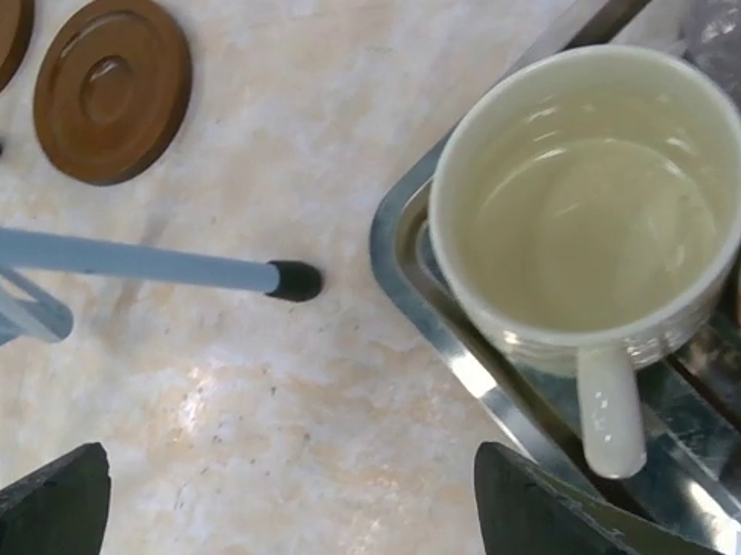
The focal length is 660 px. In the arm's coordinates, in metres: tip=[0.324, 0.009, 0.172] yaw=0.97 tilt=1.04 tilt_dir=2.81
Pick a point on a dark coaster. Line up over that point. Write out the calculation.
Dark coaster: at (112, 90)
Going straight down, the gripper lands at: (441, 453)
Offset right in the picture ≈ -0.185 m
Offset up in the picture ≈ 0.206 m
Picture right, in the arm's axes = (cos(yaw), sin(yaw)) = (cos(0.97), sin(0.97)) = (0.565, 0.825)
Picture up, in the arm's axes = (-sin(yaw), cos(yaw)) = (-0.825, 0.565)
Move = offset right × picture right + offset up × picture up = -0.185 × (0.565, 0.825) + 0.206 × (-0.825, 0.565) = (-0.274, -0.036) m
Goal = tip + move = (0.324, 0.009) + (-0.274, -0.036) = (0.050, -0.027) m
Length of the move = √((-0.274)² + (-0.036)²) = 0.276 m
Lined up already (within 0.02 m)? 0.276 ≥ 0.02, so no
